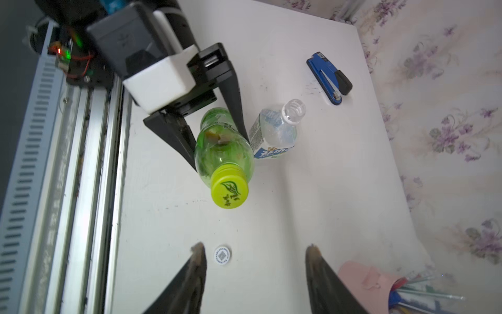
Verify: width of the yellow-green cap @ (229, 182) > 13 millimetres?
Answer: yes
Can you estimate how long the blue stapler is? A rough figure will do. Say it as you would aloud.
Answer: one hundred forty-two millimetres
Work out how far the green bottle is from the camera's viewpoint. A rough figure will do. Say it as you would aloud.
Answer: one hundred sixty-two millimetres
Need the farther of the white cap @ (222, 253) and the yellow-green cap @ (229, 182) from the camera.
Answer: the white cap
